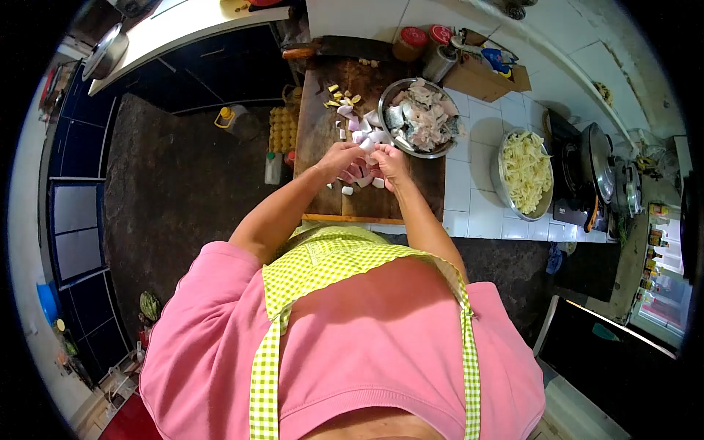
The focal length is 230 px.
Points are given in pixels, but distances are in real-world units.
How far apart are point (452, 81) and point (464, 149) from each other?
217 millimetres

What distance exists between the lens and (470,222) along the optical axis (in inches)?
24.93

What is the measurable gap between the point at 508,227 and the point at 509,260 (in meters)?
1.07

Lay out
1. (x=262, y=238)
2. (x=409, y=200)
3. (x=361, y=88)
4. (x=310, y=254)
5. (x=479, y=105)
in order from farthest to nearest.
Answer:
(x=479, y=105) > (x=361, y=88) > (x=409, y=200) > (x=262, y=238) > (x=310, y=254)

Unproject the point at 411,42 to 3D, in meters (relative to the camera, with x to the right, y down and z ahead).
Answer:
(0.149, -0.485, 0.424)

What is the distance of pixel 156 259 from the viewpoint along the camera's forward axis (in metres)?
1.32

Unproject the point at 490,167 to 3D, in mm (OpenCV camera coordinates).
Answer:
(444, -198, 619)

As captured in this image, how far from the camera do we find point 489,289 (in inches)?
10.64

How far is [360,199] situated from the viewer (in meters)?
0.56

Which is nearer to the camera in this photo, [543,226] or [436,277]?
[436,277]

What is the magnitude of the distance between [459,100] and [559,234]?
742mm

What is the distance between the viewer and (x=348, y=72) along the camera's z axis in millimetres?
517

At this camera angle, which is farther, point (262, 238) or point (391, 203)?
point (391, 203)

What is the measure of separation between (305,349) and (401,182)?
1.187 feet

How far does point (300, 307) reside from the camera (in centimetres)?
18.4

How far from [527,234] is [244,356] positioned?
923mm

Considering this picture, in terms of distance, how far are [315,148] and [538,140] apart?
28.08 inches

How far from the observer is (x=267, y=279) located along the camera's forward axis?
7.80 inches

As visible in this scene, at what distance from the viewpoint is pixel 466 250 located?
1.42 metres

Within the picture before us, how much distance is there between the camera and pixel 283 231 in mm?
359

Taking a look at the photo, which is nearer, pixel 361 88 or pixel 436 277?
pixel 436 277

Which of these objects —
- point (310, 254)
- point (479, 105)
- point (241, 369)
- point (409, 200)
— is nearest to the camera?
point (241, 369)

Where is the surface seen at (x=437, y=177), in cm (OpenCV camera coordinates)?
(22.4, -13.7, 56.9)
